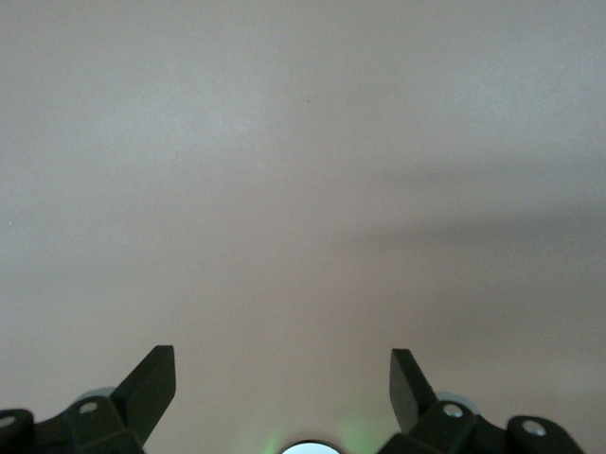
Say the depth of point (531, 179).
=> It's 564 mm away.
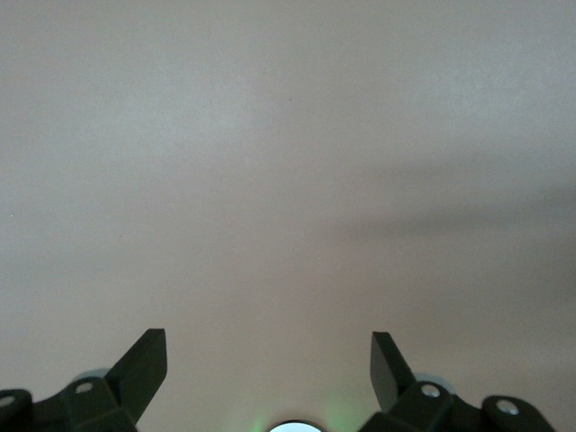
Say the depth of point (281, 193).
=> It's 591 mm away.
